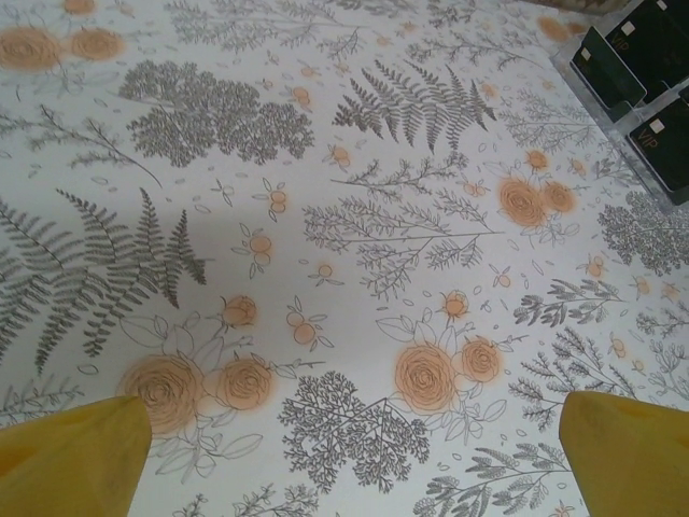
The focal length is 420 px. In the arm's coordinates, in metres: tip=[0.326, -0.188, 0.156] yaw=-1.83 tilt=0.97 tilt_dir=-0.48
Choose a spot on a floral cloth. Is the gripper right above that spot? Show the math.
Floral cloth: pixel (340, 231)
Going straight down, the gripper lands at: (271, 450)
Error right in the picture ~ 0.035 m
Error up in the picture ~ 0.132 m
Picture right, in the arm's axes = (cos(yaw), sin(yaw)) = (cos(-1.83), sin(-1.83)) = (-0.256, -0.967)
Picture up, in the arm's axes = (-sin(yaw), cos(yaw)) = (0.967, -0.256)
Move = error right * picture right + error up * picture up = 0.035 * (-0.256, -0.967) + 0.132 * (0.967, -0.256) = (0.119, -0.068) m
Target = tip + move = (0.326, -0.188) + (0.119, -0.068) = (0.445, -0.256) m
Distance to move = sqrt(0.119**2 + (-0.068)**2) = 0.137 m
Lined up (within 0.02 m)? 0.137 >= 0.02, so no
